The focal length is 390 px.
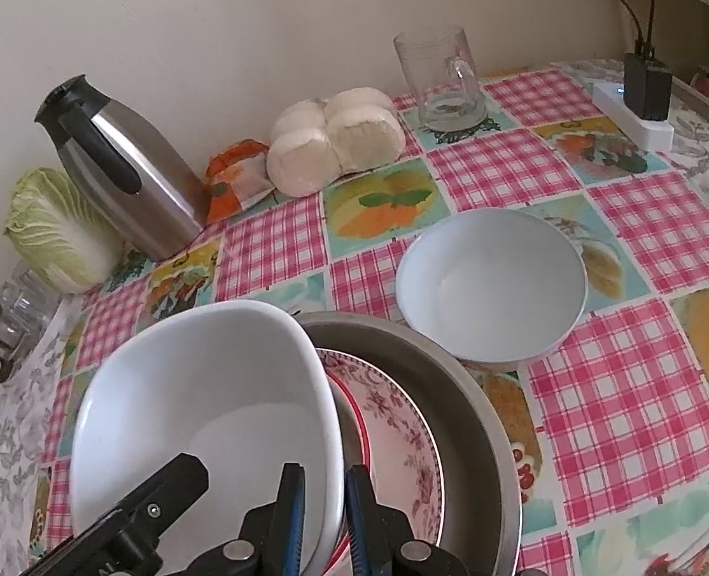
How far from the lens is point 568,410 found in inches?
7.93

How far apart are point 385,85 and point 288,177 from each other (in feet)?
0.872

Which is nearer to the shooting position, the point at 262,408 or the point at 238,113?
the point at 262,408

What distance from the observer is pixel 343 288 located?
1.057ft

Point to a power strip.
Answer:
(652, 133)

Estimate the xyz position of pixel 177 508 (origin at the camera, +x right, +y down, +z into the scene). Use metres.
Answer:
(-0.064, 0.078, 0.114)

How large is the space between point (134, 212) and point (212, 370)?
0.364 metres

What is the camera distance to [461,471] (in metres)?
0.154

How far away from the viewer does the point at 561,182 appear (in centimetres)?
31.5

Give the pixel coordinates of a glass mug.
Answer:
(441, 80)

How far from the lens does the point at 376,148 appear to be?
392 mm

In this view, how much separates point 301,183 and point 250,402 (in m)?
0.297

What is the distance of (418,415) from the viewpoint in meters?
0.171

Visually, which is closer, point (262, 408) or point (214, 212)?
point (262, 408)

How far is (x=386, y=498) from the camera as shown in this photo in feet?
0.577

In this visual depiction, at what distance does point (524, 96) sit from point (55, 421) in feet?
2.390

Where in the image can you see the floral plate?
(400, 433)

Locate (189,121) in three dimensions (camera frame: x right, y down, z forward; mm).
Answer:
(-242, -272, 532)

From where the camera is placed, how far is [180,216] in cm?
45.2

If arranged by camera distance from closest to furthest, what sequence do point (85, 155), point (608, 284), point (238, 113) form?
1. point (608, 284)
2. point (85, 155)
3. point (238, 113)
